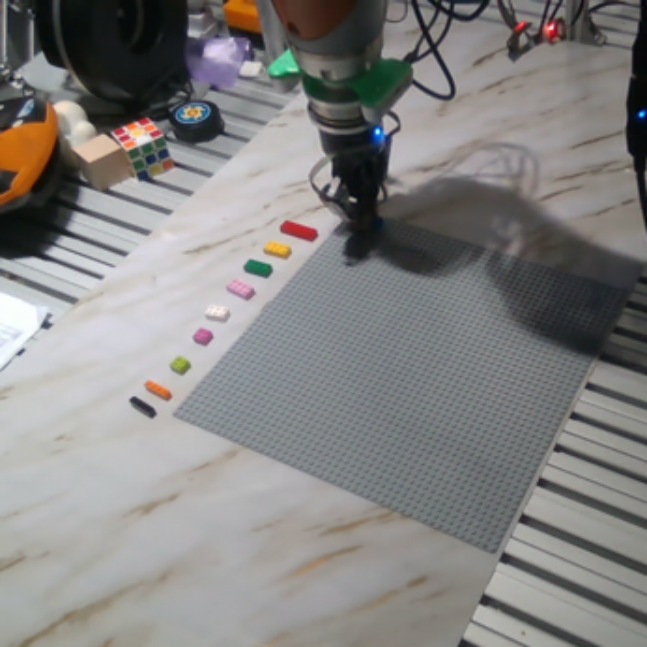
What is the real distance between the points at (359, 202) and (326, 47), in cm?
23.7
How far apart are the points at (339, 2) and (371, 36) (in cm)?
6.4
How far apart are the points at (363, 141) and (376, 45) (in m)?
0.120
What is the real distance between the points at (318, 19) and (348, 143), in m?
0.170
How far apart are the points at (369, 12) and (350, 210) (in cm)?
26.3
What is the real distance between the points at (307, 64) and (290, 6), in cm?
7.5
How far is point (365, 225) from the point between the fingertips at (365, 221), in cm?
2.3
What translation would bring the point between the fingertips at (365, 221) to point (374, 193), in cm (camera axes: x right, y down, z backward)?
1.4, -3.3, 2.2
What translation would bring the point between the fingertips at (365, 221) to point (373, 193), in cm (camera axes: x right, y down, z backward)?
1.2, -3.2, 2.5
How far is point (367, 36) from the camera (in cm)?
86.9
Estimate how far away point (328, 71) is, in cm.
89.3
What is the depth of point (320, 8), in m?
0.817
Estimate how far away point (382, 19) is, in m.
0.882
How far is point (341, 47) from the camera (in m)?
0.864
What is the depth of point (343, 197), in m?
1.020
